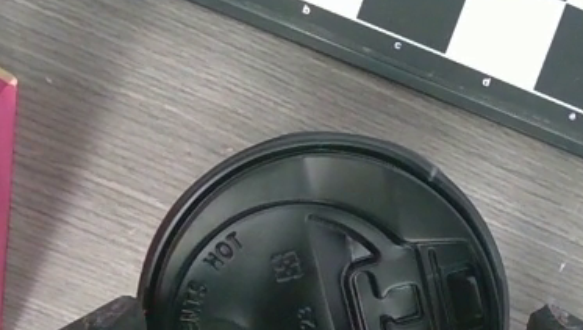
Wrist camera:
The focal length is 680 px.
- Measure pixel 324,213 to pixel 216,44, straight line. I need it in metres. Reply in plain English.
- 0.147 m or so.
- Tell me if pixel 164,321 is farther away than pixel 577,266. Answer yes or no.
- No.
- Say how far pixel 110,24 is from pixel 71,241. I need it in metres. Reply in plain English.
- ~0.086 m
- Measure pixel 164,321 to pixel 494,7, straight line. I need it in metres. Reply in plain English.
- Looks like 0.175 m.
